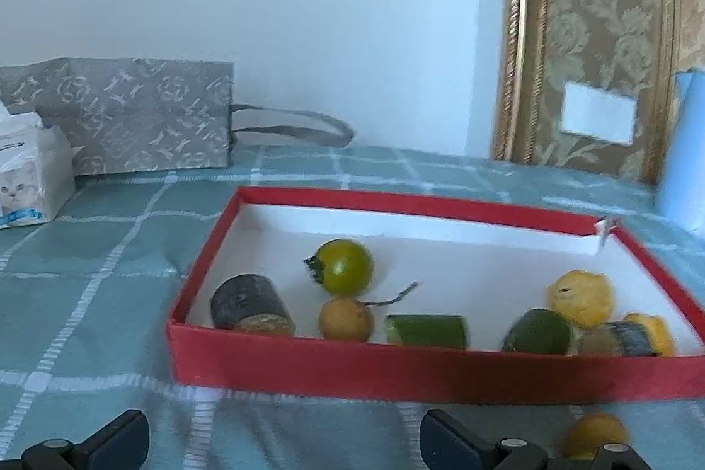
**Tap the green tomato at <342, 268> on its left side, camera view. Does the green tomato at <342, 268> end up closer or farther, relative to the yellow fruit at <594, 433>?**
closer

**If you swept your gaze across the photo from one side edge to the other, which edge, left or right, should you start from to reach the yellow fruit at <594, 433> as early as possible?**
right

